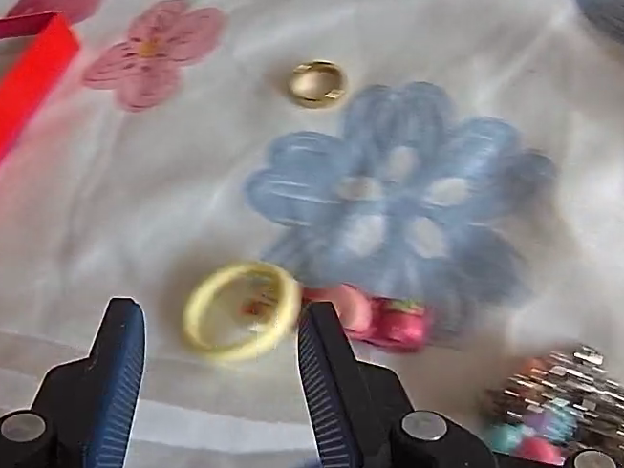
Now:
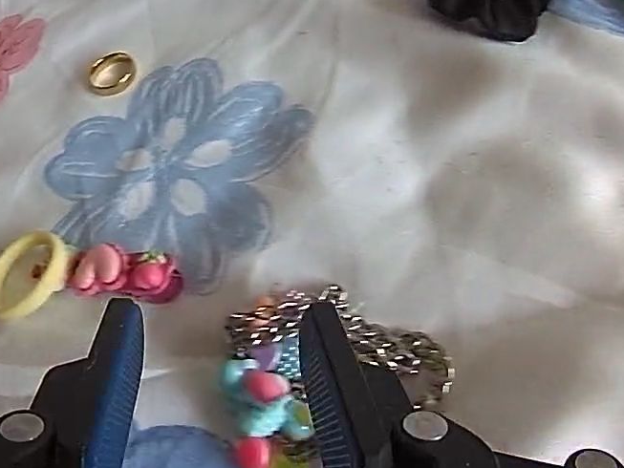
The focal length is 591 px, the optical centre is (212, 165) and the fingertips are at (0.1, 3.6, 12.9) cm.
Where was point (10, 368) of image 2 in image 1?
[225, 419]
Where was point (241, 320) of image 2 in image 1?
[515, 383]
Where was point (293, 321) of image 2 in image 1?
[562, 386]
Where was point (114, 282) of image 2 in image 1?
[361, 330]
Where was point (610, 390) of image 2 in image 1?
out of view
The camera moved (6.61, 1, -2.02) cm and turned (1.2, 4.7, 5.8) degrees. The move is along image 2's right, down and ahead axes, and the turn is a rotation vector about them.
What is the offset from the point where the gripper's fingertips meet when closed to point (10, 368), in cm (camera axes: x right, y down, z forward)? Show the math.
Same point in image 1: (225, 419)
Lens distortion: too large to triangulate
Depth by eye ≈ 18.3 cm
Right of the camera ≈ -6.9 cm
Down from the camera ≈ 6.9 cm
From the fingertips = (right, down, depth) - fingertips = (-6.9, 6.9, 18.3) - (0.1, 3.6, 12.9) = (-7.0, 3.3, 5.4) cm
Between the fingers? no
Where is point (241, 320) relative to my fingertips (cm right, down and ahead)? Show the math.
Same point in image 1: (515, 383)
Lens distortion: too large to triangulate
Depth by eye ≈ 16.1 cm
Right of the camera = (x - centre x) * depth / focal length = (241 - 212) * 16.1 / 591 = 0.8 cm
Down from the camera = (y - centre y) * depth / focal length = (320 - 165) * 16.1 / 591 = 4.2 cm
From the fingertips = (right, down, depth) - fingertips = (0.8, 4.2, 16.1) - (0.1, 3.6, 12.9) = (0.7, 0.6, 3.2) cm
Between the fingers? no
